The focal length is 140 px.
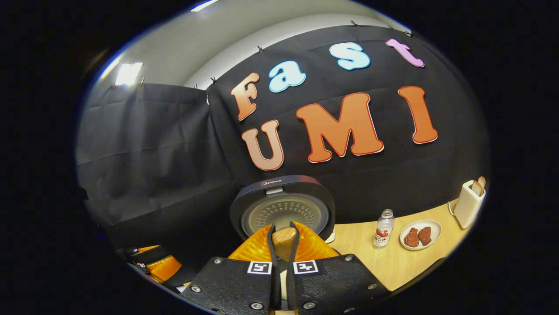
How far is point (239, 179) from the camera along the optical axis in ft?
3.311

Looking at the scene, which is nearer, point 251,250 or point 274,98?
point 251,250

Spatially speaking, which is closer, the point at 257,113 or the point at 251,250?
the point at 251,250

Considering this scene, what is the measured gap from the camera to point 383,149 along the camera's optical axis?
48.3 cm

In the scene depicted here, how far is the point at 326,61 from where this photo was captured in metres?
0.512

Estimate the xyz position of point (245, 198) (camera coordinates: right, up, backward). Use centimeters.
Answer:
(-5.7, -7.2, -21.8)

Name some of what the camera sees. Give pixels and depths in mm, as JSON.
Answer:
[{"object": "wooden spoon", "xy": [284, 238], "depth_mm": 100}, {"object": "lid", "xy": [283, 205], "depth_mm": 234}]

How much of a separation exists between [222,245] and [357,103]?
1.215 metres

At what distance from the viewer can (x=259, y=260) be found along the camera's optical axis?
7.0 centimetres

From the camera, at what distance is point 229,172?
3.303ft

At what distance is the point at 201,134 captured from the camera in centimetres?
90.3

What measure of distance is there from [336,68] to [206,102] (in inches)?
42.41

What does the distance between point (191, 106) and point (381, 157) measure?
1312 mm

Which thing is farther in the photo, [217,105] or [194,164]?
[217,105]

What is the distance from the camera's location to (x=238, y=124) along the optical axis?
2.896 ft

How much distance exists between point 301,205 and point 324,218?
58 mm

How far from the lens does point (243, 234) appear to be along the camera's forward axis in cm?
23.4

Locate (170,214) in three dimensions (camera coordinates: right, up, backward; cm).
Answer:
(-60.9, -34.3, -54.0)
